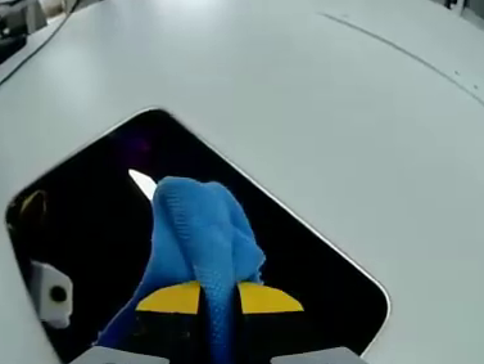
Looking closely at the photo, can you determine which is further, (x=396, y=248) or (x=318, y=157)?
(x=318, y=157)

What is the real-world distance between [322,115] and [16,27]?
104.73 inches

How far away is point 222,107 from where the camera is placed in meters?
0.221

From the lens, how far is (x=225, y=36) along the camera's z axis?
0.302 m

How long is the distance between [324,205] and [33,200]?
208 mm

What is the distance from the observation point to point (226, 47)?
284 mm

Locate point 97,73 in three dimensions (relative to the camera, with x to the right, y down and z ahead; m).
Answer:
(-0.166, -0.127, 0.264)

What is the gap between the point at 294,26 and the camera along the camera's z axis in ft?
1.065

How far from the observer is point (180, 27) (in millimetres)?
324

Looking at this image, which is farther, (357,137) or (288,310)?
(357,137)

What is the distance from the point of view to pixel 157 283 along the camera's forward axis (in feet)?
0.369

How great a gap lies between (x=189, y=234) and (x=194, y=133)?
10.1cm

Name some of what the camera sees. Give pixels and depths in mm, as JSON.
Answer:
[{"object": "blue cleaning cloth", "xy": [201, 229], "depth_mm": 114}]

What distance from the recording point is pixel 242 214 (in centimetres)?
13.1

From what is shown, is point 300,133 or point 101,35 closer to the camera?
point 300,133

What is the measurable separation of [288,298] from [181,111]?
17.5 centimetres

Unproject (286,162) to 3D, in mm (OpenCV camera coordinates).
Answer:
(31, -13, 187)

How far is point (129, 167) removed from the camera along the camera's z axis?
0.590ft
